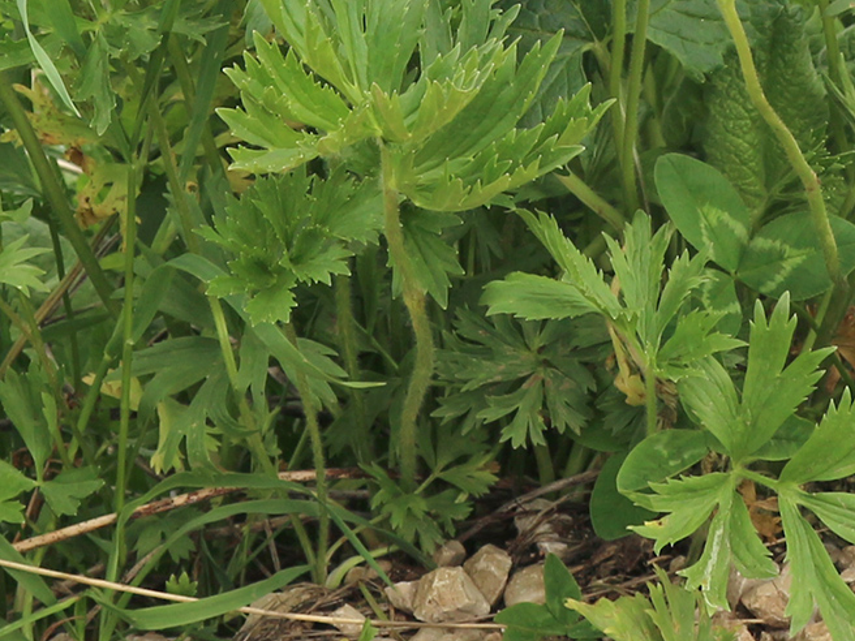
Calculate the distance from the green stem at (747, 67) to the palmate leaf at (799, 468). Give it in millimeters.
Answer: 95 millimeters
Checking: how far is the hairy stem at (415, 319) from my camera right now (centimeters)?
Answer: 49.5 centimeters
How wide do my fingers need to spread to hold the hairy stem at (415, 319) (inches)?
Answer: 0.2 inches
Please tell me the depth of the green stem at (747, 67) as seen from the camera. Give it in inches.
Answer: 18.6 inches
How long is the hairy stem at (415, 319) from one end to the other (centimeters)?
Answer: 8.4 centimeters
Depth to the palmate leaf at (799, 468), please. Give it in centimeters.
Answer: 48.0 centimeters
